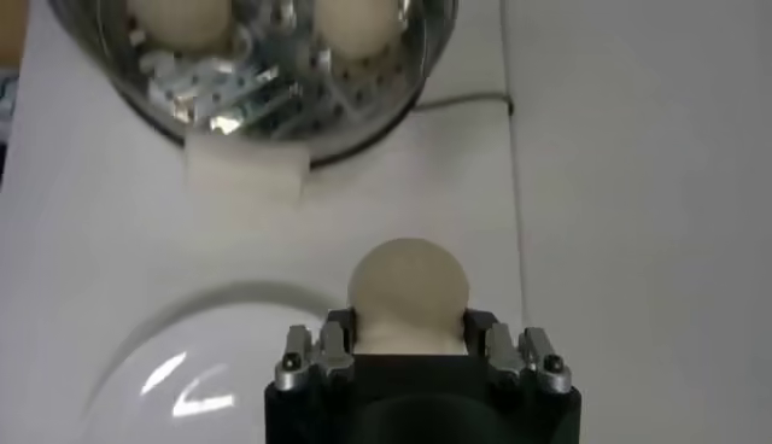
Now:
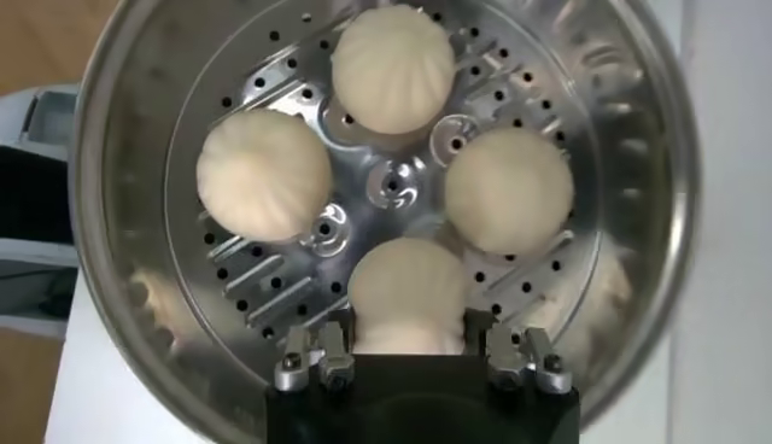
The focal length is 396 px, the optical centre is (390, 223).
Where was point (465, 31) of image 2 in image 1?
out of view
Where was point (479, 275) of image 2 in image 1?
[343, 76]
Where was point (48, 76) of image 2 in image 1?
out of view
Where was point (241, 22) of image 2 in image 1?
out of view
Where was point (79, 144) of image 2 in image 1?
out of view
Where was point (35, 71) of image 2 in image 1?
out of view
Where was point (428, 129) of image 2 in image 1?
out of view
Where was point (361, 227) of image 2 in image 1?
[254, 43]
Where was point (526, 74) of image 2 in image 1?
out of view
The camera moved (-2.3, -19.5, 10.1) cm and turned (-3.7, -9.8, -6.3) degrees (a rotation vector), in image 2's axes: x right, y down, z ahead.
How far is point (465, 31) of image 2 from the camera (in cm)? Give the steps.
Same point in image 1: out of view, so can't triangulate
Depth ≈ 26.5 cm
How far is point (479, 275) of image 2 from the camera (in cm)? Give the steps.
Same point in image 1: (343, 76)
Lens distortion: small
With the camera's turn undone = (343, 76) rotated by (3.7, 9.8, 6.3) degrees = (429, 46)
Shift in y = 46 - 275 = -229 px
Pixels from centre = 46 - 223 = -177 px
Depth = (focal length * move down - pixels from centre * move ahead) / shift = (396 * (-19.5) - (-177) * 10.1) / (-229) = (-7722 - (-1787.7)) / (-229) = -5934.3 / (-229) = 25.9 cm
